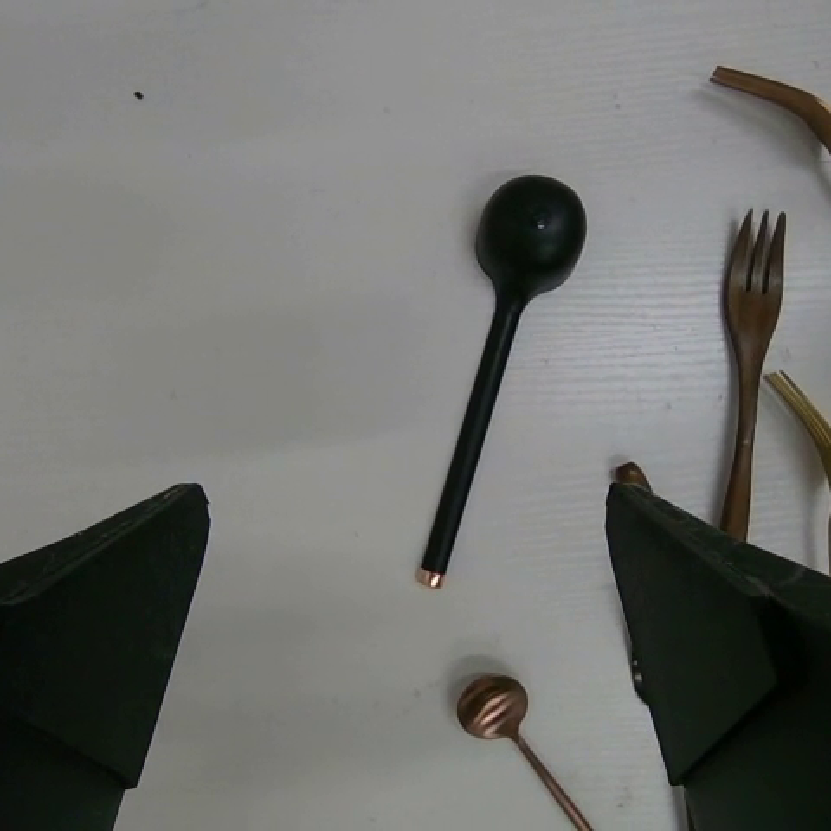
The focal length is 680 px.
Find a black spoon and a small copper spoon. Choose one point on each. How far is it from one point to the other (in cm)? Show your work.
Black spoon: pixel (532, 232), depth ≈ 26.8 cm
Small copper spoon: pixel (494, 702), depth ≈ 27.1 cm
Gap across the image ≈ 18.8 cm
Depth gap = 27.1 − 26.8 = 0.3 cm
Distance = √(gap across the image² + depth gap²) = √(18.8² + 0.3²) = 18.8 cm
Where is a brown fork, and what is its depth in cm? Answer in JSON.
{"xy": [755, 276], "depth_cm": 28.6}
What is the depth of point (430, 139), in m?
0.295
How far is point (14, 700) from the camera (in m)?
0.081
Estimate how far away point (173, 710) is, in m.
0.286
